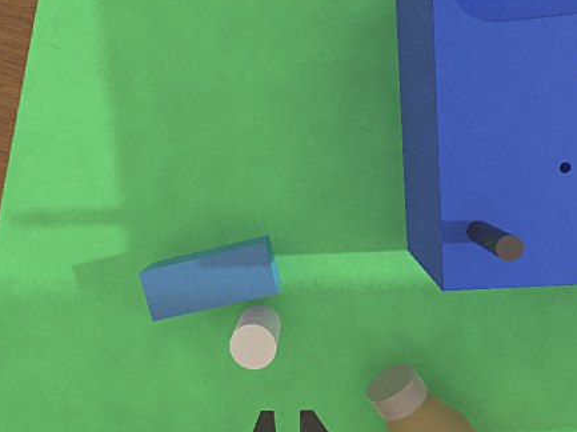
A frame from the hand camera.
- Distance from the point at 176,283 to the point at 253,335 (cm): 5 centimeters
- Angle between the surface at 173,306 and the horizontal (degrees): 0°
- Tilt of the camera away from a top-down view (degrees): 9°
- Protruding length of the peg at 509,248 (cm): 3 centimeters
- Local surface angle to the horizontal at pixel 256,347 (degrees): 0°
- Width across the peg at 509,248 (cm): 1 centimeter
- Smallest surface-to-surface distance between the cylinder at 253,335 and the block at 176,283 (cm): 1 centimeter
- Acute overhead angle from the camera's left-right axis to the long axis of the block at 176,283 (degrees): 14°
